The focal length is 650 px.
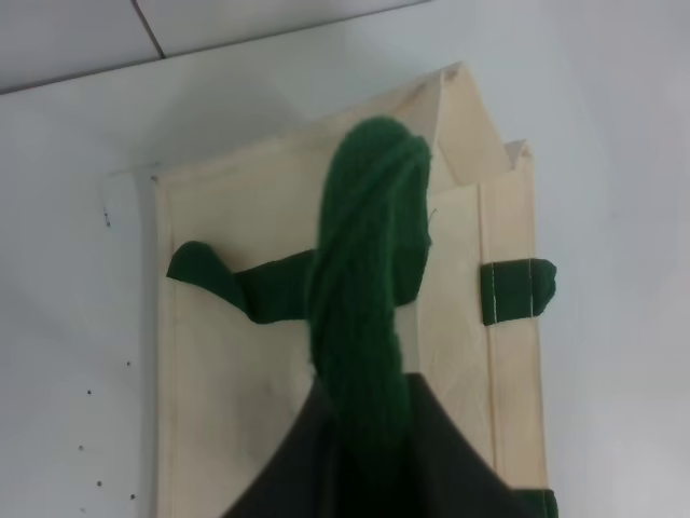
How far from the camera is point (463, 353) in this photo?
42.3 centimetres

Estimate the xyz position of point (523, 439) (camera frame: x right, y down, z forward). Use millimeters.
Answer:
(111, 114, 424)

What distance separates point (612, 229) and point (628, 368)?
0.316ft

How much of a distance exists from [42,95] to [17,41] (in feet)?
0.18

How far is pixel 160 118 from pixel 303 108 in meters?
0.10

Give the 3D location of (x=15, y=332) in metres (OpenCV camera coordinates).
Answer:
(-0.232, 0.048, 0.456)

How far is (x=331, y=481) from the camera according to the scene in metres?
0.09

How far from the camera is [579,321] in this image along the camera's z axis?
1.479 ft

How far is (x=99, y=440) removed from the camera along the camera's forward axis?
444 millimetres

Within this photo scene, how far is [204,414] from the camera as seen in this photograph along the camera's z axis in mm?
442

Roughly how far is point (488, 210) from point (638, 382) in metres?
0.15

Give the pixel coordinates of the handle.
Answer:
(366,271)

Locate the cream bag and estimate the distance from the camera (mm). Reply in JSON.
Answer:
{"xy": [238, 357], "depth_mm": 444}

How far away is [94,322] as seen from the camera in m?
0.46

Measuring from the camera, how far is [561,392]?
1.447 feet

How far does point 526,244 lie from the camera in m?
0.45
